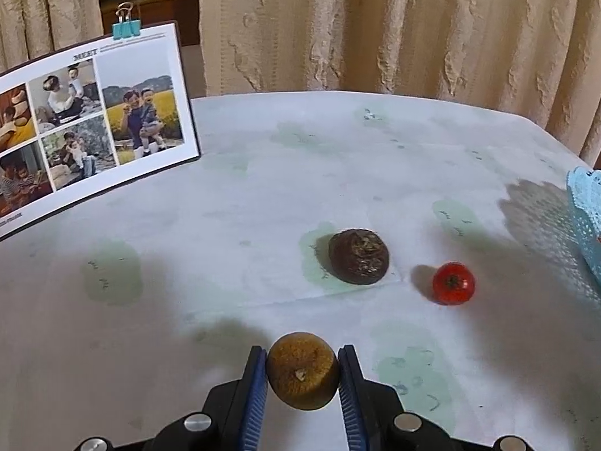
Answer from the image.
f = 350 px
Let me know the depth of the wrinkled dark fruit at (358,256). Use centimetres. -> 21.2 cm
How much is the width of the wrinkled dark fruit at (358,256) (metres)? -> 0.039 m
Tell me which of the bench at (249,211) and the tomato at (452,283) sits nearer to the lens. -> The tomato
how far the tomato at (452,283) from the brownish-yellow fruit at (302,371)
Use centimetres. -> 13.4 cm
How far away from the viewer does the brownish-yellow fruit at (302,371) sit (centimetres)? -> 10.9 cm
